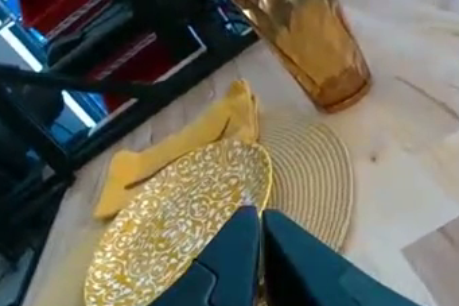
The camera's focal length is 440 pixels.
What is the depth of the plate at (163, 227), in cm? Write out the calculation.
True size ≈ 22.4 cm
Edges: (85, 295), (261, 148)
Size in the image = √((261 - 85)² + (295 - 148)²) = 229 px
Distance from the camera = focal length × true size / size in the image = 440 × 22.4 / 229 = 43.0 cm
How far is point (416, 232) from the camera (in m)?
0.274
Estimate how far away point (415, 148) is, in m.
0.327
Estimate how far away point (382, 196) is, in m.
0.311
